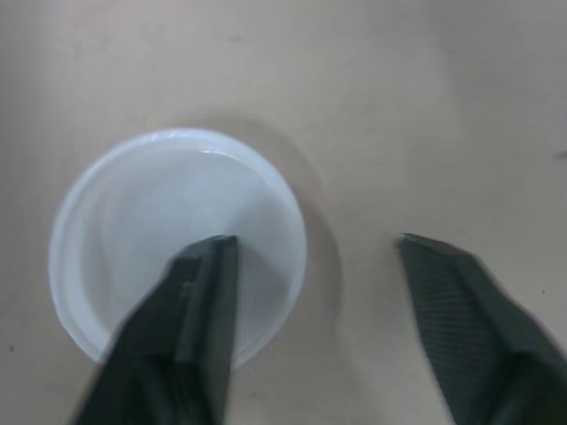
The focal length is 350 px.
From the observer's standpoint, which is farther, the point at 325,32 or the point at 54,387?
the point at 325,32

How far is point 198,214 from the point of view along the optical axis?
0.101m

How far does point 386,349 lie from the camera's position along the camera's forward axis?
87 millimetres

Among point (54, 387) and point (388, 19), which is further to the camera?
point (388, 19)

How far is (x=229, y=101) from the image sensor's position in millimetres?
100

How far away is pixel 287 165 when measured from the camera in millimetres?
96

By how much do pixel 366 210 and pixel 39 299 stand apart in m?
0.087

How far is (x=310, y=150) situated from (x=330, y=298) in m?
0.041

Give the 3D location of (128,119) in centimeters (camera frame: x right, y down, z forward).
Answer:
(-4.4, -2.7, 9.9)

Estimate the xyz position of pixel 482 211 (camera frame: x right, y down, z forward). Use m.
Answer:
(0.054, -0.001, 0.094)

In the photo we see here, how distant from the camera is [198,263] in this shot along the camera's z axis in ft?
0.268

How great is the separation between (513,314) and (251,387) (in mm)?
61

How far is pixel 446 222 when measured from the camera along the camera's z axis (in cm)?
9.4

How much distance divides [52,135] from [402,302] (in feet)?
0.355

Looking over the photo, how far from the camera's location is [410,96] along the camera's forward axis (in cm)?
10.1

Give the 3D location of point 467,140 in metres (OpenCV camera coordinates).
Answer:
(0.052, -0.021, 0.099)

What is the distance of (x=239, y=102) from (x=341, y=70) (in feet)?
0.104

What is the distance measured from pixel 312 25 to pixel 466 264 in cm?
8.1

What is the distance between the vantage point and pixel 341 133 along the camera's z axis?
0.325 ft

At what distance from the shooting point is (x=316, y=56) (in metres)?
0.104
